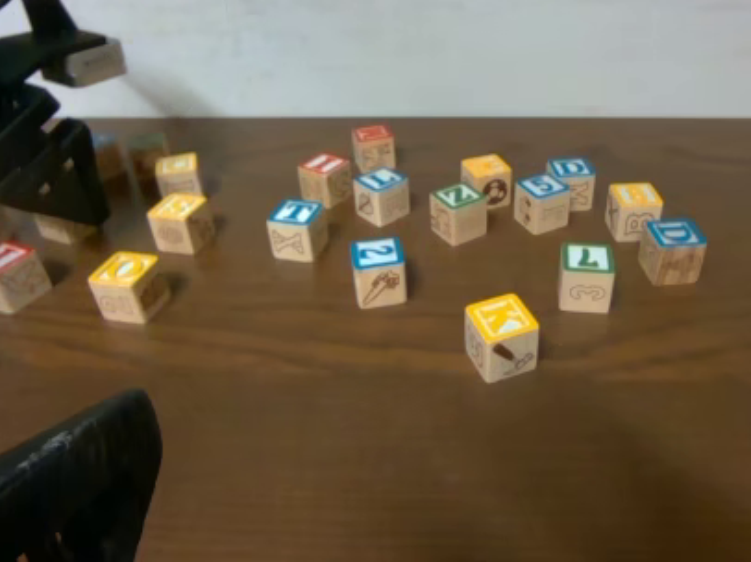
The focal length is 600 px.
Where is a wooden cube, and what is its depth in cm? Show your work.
Location: (502, 329)
Edge pixels: (491, 300), (514, 374)
Size in pixels = √((514 - 491)² + (374 - 300)²) = 77 px
Actual size ≈ 4.0 cm
Distance = focal length · actual size / size in pixels = 600 · 4.0 / 77 = 31.2 cm
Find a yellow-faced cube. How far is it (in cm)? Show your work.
Location: (182, 213)
Edge pixels: (181, 193), (181, 252)
Size in pixels = 252 - 193 = 59 px
Actual size ≈ 4.1 cm
Distance = focal length · actual size / size in pixels = 600 · 4.1 / 59 = 41.7 cm
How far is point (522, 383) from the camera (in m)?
0.31
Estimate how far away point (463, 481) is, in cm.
26.6
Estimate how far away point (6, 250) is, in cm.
36.7
